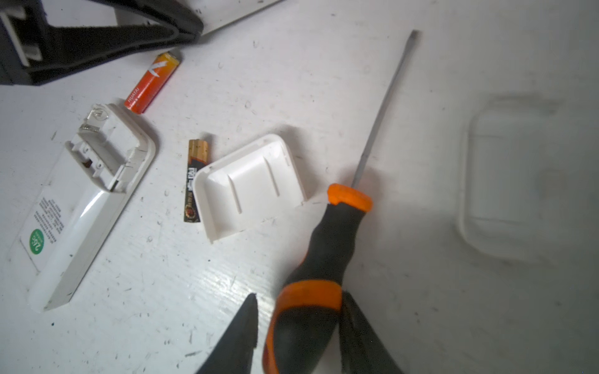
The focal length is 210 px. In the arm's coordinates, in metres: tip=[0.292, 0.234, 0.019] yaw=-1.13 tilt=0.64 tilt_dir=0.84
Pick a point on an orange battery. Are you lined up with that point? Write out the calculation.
Orange battery: pixel (159, 73)
Spot straight below the gripper: (296, 303)
Offset right in the picture: about -0.087 m
Offset up in the picture: about 0.117 m
Picture right, in the arm's axes = (cos(yaw), sin(yaw)) = (cos(-1.13), sin(-1.13)) = (0.427, -0.904)
Picture up, in the arm's axes = (-sin(yaw), cos(yaw)) = (0.904, 0.427)
Move = offset right * picture right + offset up * picture up = -0.087 * (0.427, -0.904) + 0.117 * (0.904, 0.427) = (0.069, 0.129) m
Goal = tip + move = (0.292, 0.234) + (0.069, 0.129) = (0.361, 0.363) m
Distance to move = sqrt(0.069^2 + 0.129^2) = 0.146 m
Lined up (within 0.02 m)? 0.146 >= 0.02, so no
